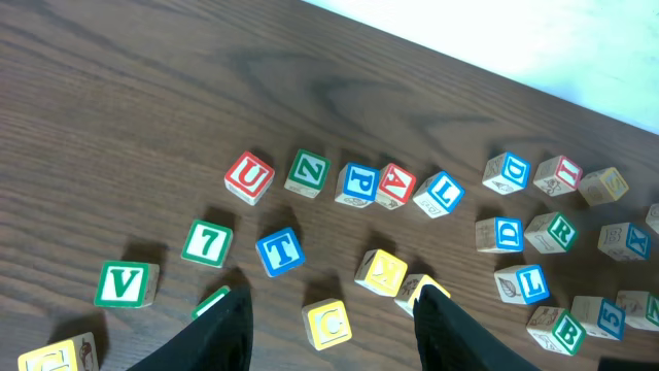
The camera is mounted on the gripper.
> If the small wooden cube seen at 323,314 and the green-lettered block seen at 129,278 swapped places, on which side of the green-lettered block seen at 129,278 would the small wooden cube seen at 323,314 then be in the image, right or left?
left
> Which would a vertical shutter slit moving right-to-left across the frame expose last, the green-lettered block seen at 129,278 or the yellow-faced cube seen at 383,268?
the green-lettered block
